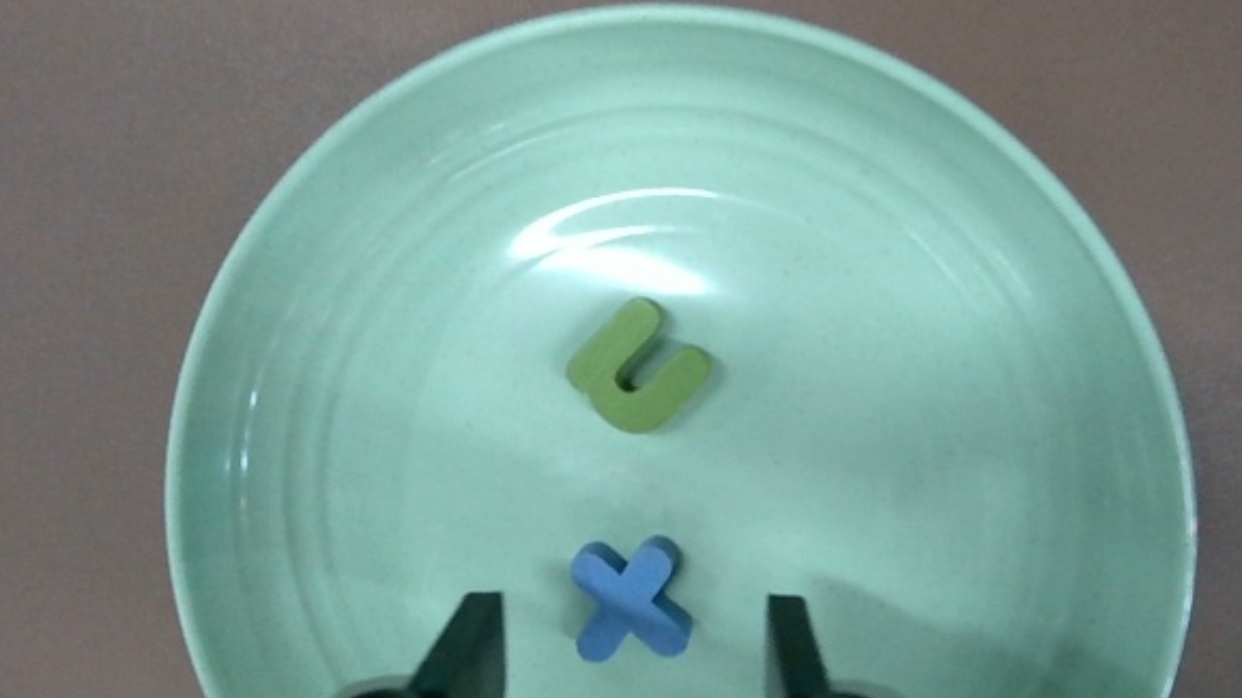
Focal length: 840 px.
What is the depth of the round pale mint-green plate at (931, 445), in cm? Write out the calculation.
Real span ≈ 19.3 cm
Edge pixels: (172, 432), (1182, 432)
Apparent span = 1182 - 172 = 1010 px
Depth = focal length · real span / apparent span = 840 · 19.3 / 1010 = 16.1 cm
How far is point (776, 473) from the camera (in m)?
0.178
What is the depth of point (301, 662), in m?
0.183
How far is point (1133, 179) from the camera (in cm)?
16.9
